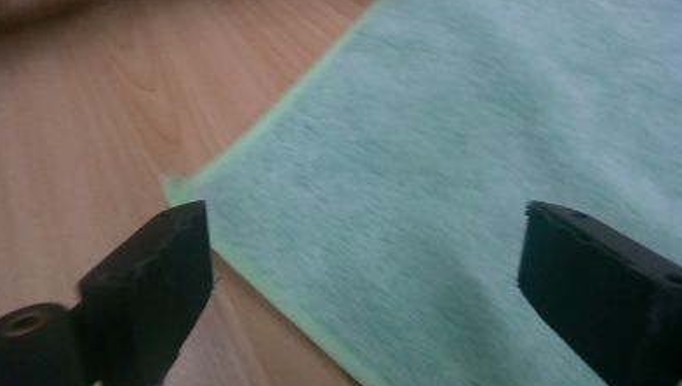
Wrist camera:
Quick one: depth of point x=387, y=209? Approx. 0.147 metres
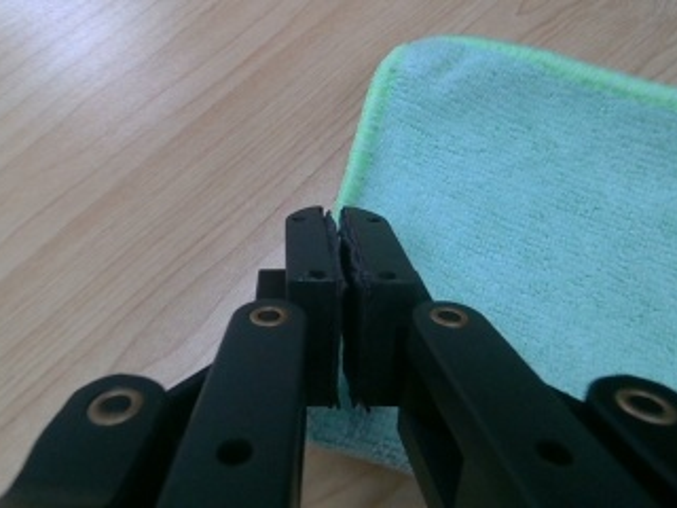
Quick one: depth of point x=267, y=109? Approx. 0.157 metres
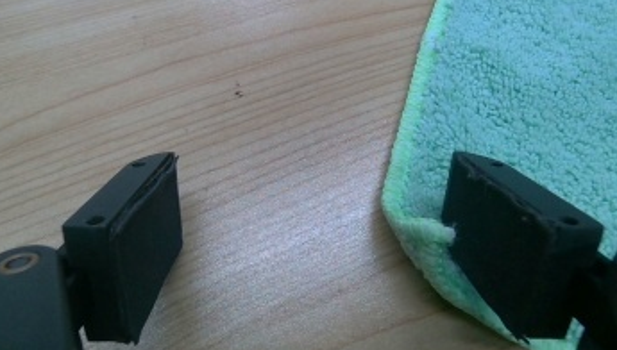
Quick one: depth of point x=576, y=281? Approx. 0.068 metres
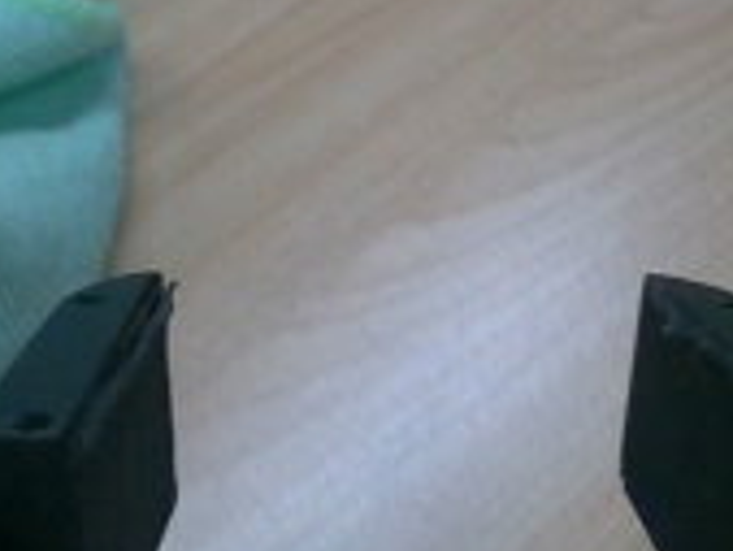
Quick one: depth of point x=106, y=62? Approx. 0.181 metres
